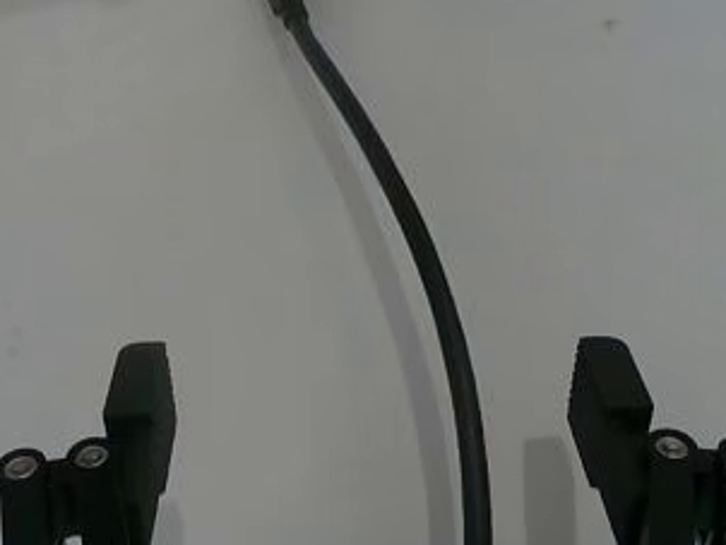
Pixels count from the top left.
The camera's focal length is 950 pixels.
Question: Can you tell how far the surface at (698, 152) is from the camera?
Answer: About 21.0 centimeters.

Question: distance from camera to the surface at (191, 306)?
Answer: About 22.0 centimeters.

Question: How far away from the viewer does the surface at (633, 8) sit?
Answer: About 22.8 centimeters.

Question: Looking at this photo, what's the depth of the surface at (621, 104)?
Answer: About 21.8 centimeters.

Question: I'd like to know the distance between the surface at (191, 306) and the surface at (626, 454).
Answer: About 10.7 centimeters.

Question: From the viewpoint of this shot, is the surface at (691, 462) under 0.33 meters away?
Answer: Yes.

